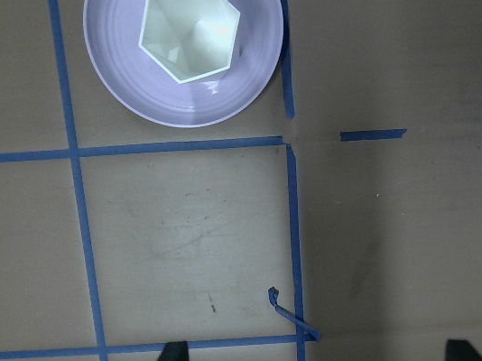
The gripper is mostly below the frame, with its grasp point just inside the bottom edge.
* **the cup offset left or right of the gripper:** Left 115 mm
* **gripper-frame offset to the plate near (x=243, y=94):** Left 59 mm, up 133 mm, forward 298 mm
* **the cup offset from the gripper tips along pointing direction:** 301 mm
